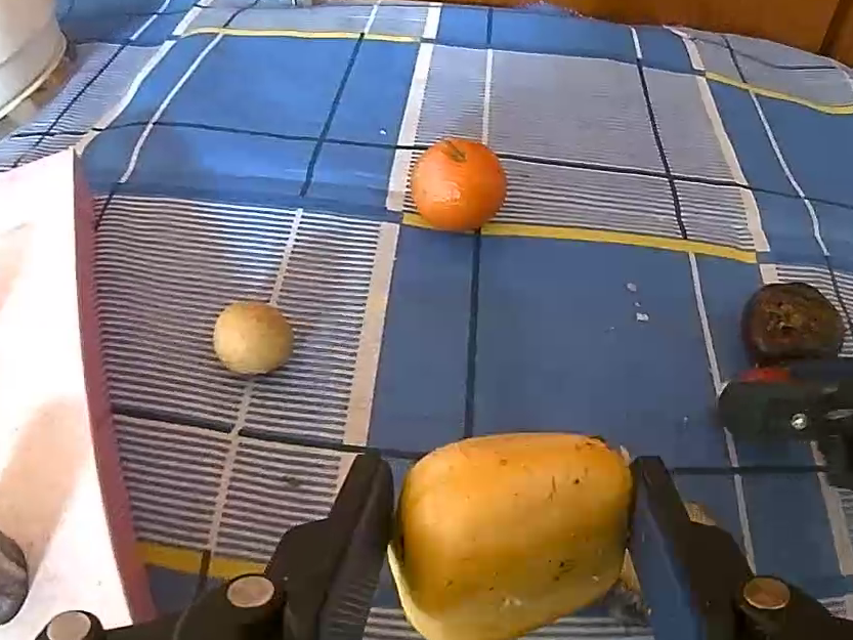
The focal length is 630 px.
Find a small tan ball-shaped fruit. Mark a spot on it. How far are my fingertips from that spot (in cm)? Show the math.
Where the fingertips would meet: pixel (504, 470), depth: about 13.1 cm
Small tan ball-shaped fruit: pixel (251, 333), depth: about 19.6 cm
Ahead = object depth - fingertip depth = 19.6 - 13.1 = 6.5 cm
Right of the fingertips: about -8.4 cm
Down from the fingertips: about -2.6 cm
Distance = sqrt(ahead^2 + right^2 + down^2) = sqrt(6.5^2 + (-8.4)^2 + (-2.6)^2) = 10.9 cm
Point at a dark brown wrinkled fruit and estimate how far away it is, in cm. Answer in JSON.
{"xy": [792, 318], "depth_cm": 23.3}
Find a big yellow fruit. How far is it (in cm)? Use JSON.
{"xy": [512, 527], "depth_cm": 9.8}
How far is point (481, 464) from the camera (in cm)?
10.4
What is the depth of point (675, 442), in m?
0.217
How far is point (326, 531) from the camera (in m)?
0.087
